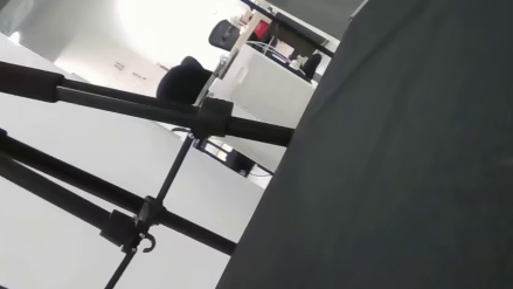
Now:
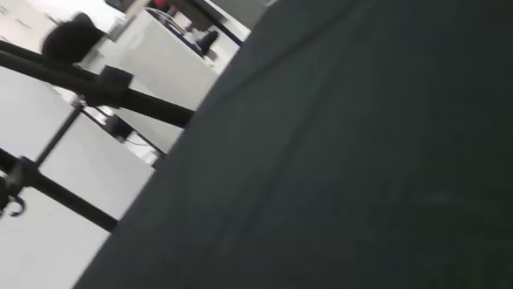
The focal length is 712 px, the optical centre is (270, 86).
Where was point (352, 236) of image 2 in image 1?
[441, 215]
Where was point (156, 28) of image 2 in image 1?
[258, 60]
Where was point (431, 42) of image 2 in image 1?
[503, 17]
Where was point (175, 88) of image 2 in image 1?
[286, 114]
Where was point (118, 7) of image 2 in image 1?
[223, 46]
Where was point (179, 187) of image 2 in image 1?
[287, 201]
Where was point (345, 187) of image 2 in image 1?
[432, 171]
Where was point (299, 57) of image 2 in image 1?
[384, 57]
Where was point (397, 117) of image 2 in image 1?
[476, 95]
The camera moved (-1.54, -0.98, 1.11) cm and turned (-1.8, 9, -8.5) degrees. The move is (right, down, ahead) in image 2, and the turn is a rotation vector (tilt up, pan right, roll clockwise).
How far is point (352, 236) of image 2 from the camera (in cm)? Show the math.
Same point in image 1: (441, 215)
Lens distortion: small
Without the rotation = (441, 215) rotated by (1.8, -9, 8.5) degrees = (307, 204)
Disparity in x = 307 - 352 = -45 px
Pixels from centre = 307 - 270 = 37 px
Depth = (focal length * move right - pixels from centre * move ahead) / disparity = (712 * (-1.54) - 37 * 1.11) / (-45) = (-1096.48 - 41.07) / (-45) = -1137.55 / (-45) = 25.3 cm
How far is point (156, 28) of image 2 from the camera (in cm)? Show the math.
Same point in image 1: (258, 60)
Lens distortion: small
Without the rotation = (258, 60) rotated by (1.8, -9, 8.5) degrees = (151, 27)
Disparity in x = 151 - 156 = -5 px, too small to triangulate
Depth ≈ 271.4 cm
